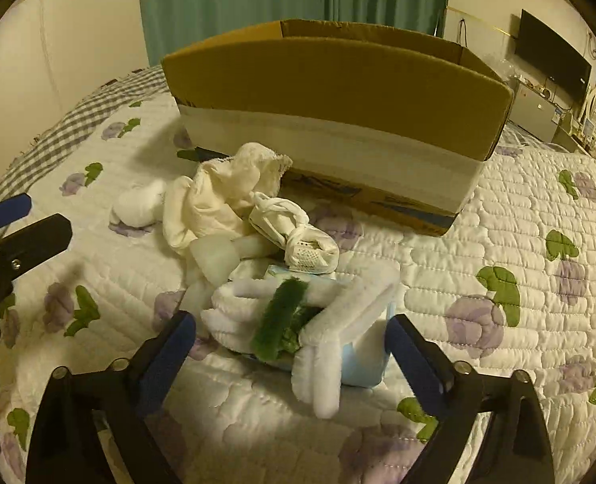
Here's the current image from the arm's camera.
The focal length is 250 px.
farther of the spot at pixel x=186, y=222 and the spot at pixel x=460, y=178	The spot at pixel x=186, y=222
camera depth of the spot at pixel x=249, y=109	13.0 centimetres
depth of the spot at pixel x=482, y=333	11.5 centimetres
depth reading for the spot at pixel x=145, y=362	6.2 centimetres
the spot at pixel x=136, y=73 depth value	49.3 centimetres
